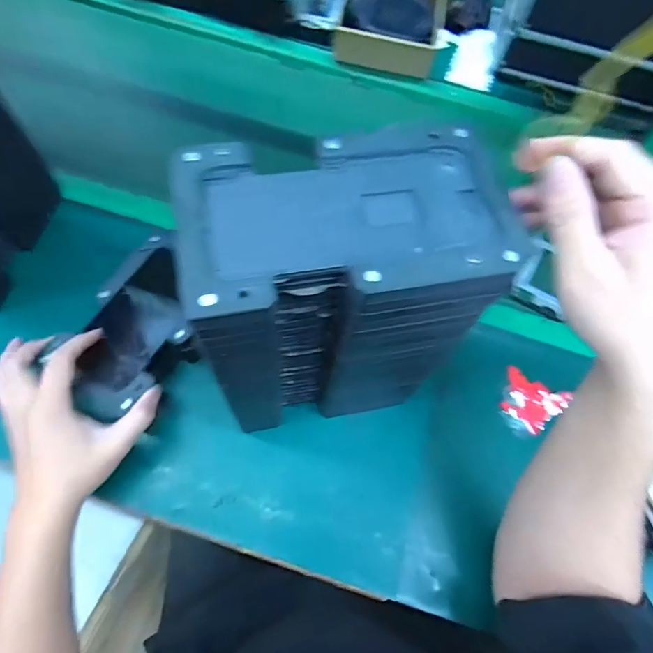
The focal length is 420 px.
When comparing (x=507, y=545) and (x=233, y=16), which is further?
(x=233, y=16)

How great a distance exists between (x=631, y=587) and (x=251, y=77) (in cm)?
80.5

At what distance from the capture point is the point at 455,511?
0.435 metres

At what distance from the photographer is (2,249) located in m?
0.479

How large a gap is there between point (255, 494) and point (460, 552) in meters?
0.211

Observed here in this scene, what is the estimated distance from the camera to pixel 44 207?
0.523 metres

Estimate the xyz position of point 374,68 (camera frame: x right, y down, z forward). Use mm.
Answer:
(82, -437, 714)

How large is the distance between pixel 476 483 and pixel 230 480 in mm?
258

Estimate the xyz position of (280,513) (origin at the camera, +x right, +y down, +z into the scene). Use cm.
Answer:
(-4.6, 18.7, 42.3)

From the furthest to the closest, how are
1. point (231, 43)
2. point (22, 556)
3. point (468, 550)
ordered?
point (231, 43), point (468, 550), point (22, 556)

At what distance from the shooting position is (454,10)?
2.561 feet

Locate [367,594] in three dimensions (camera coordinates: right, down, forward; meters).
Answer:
(0.038, 0.249, 0.392)

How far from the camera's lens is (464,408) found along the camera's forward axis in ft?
1.545

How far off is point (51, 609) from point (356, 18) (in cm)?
84.3

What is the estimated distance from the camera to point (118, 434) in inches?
14.60

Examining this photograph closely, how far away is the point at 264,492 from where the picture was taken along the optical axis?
429 millimetres

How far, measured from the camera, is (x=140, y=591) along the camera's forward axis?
77.2 cm

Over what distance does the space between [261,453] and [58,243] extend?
384 mm

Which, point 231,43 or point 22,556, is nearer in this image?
point 22,556

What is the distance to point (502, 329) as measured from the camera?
0.490m

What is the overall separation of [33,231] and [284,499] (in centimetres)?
43.5

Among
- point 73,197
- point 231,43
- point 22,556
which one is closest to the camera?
point 22,556

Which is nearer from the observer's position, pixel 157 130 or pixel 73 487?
pixel 73 487
